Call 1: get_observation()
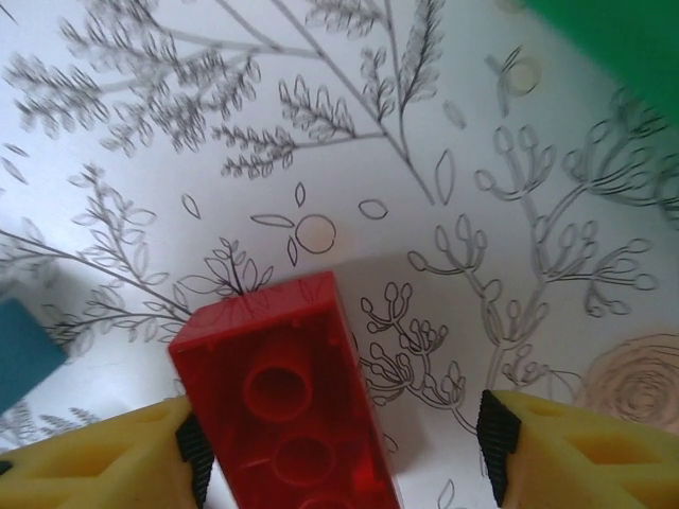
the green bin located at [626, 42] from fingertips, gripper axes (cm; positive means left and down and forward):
[-5.8, -7.5, +2.6]
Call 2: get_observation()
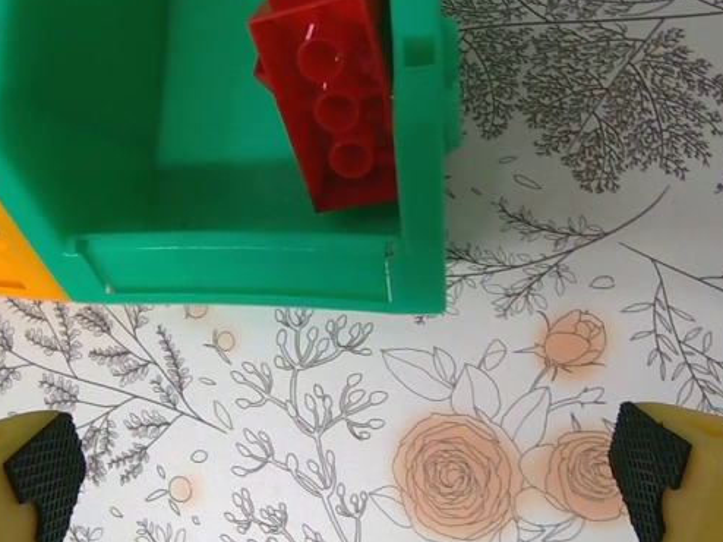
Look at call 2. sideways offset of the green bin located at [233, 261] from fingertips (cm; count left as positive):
+3.1
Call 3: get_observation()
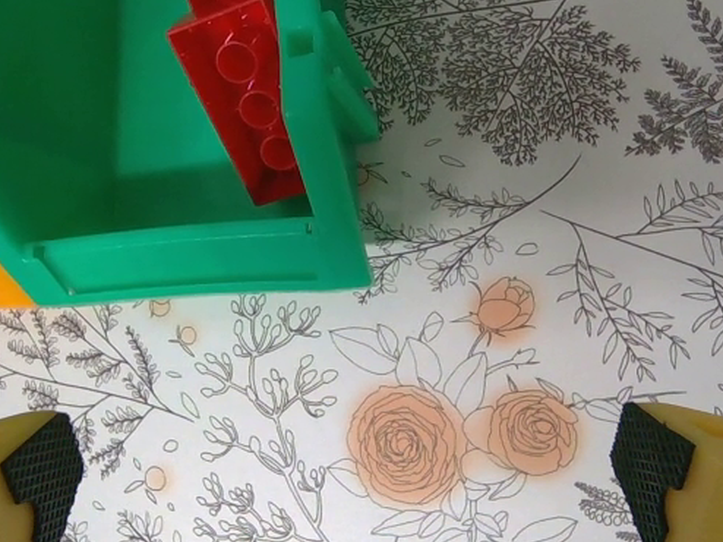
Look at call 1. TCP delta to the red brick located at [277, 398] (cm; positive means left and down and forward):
[+1.4, -1.2, -0.8]
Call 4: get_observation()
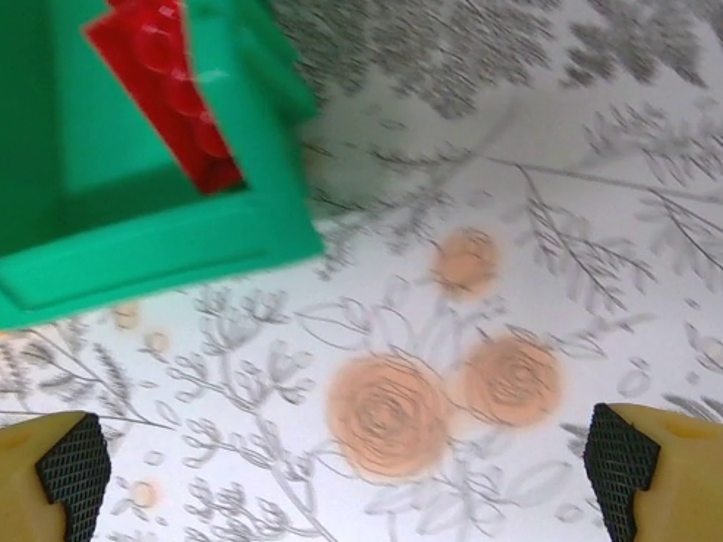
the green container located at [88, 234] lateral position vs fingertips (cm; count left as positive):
+7.7
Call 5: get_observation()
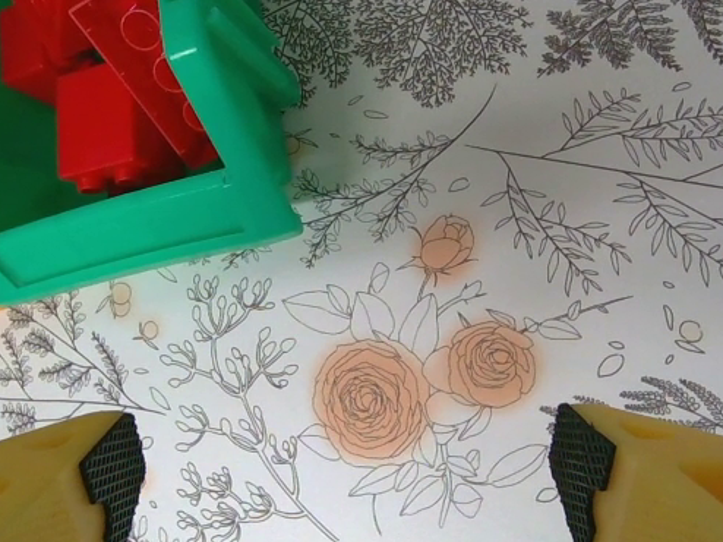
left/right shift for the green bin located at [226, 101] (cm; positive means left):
+2.9
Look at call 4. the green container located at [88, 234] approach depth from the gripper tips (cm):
8.5
